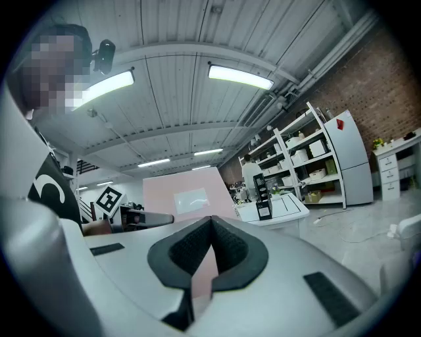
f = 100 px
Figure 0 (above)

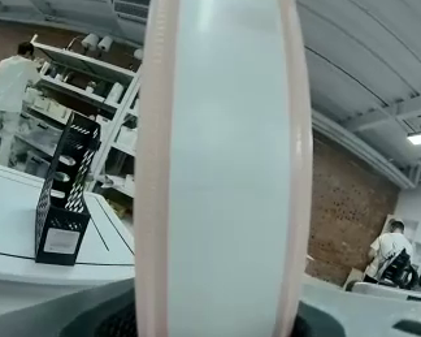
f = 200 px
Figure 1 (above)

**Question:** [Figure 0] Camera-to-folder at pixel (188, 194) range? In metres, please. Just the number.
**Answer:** 0.26

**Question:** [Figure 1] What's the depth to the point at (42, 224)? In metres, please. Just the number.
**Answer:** 0.30

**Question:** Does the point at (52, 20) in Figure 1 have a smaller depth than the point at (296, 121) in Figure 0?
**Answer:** no

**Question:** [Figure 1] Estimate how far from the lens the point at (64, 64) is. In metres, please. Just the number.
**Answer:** 2.53

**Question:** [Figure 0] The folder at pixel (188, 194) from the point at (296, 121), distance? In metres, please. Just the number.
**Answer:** 2.55

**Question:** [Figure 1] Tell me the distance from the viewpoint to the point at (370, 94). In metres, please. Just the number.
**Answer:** 2.16

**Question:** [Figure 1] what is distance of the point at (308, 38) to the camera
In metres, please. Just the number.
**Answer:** 1.93

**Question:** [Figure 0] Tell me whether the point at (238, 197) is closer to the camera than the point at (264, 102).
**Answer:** no

